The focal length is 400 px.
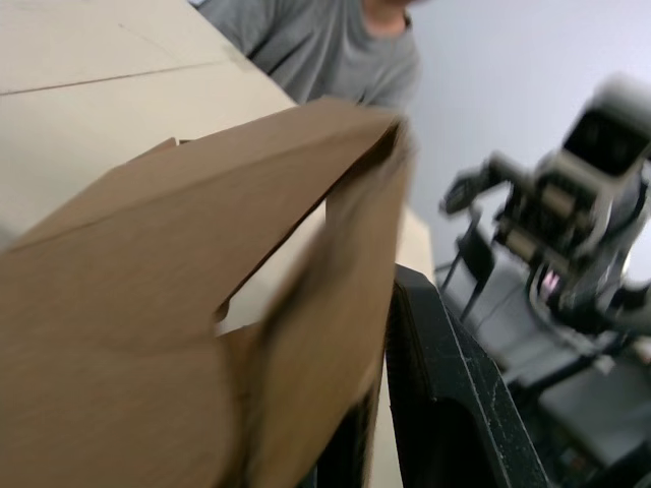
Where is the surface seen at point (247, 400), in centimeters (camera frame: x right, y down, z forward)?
(-1.3, 2.7, 6.8)

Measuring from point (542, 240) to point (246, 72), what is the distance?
1.594 feet

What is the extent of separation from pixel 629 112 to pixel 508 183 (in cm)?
7.1

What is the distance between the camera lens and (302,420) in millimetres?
65

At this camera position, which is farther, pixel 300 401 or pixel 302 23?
pixel 302 23

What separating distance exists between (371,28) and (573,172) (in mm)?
717

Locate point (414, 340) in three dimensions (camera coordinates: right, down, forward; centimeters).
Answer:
(1.5, 1.7, 6.6)

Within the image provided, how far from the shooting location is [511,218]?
0.850ft

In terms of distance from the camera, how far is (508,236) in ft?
0.86

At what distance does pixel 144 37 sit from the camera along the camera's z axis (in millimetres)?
416

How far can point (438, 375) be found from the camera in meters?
0.06

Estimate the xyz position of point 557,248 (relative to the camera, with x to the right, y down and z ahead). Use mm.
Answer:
(143, 5, 246)

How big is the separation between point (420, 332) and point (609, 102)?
223mm

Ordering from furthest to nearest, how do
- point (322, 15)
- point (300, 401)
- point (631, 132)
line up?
point (322, 15) > point (631, 132) > point (300, 401)

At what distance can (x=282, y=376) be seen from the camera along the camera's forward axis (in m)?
0.07

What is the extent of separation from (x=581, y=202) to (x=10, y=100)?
1.145 ft

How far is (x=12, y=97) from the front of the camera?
24.3 centimetres

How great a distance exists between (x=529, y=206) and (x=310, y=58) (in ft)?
2.35

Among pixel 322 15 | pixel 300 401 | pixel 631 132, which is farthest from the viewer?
pixel 322 15

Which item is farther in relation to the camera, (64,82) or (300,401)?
(64,82)

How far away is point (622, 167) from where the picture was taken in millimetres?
223

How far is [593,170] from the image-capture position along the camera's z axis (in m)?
0.23
